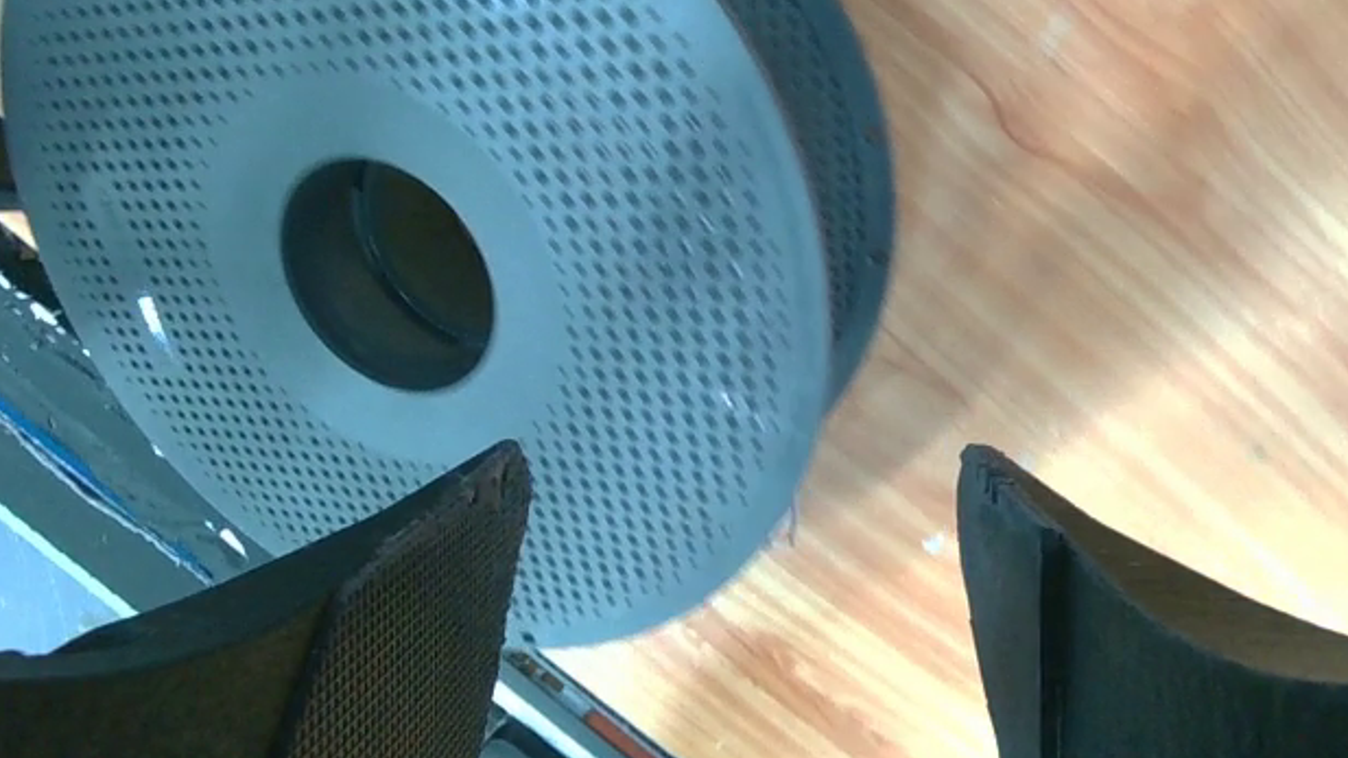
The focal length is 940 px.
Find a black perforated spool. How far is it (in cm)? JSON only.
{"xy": [510, 12], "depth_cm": 16.5}
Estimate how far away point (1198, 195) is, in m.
0.21
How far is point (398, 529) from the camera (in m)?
0.10
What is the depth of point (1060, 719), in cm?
9.5
